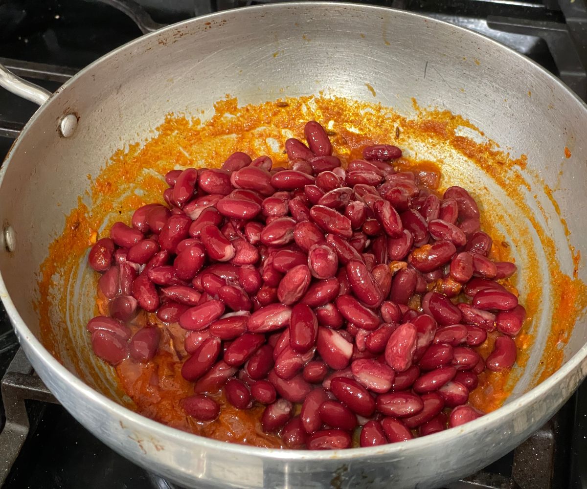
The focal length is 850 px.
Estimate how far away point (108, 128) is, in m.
0.375
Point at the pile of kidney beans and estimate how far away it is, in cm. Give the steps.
Pixel: (313, 294)
Edge pixels: (90, 256), (519, 329)
Span in pixels = sqrt((519 - 90)^2 + (329 - 256)^2) = 435 px
True span: about 17.1 cm
Distance from the camera = focal length * true span / span in pixels = 850 * 17.1 / 435 = 33.4 cm
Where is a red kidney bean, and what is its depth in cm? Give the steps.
Pixel: (401, 347)
Edge pixels: (395, 370), (408, 322)
Span in pixels = sqrt((408 - 395)^2 + (370 - 322)^2) = 50 px
True span: about 1.8 cm
Distance from the camera = focal length * true span / span in pixels = 850 * 1.8 / 50 = 30.6 cm
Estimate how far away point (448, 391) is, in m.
0.312
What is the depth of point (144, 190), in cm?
38.9
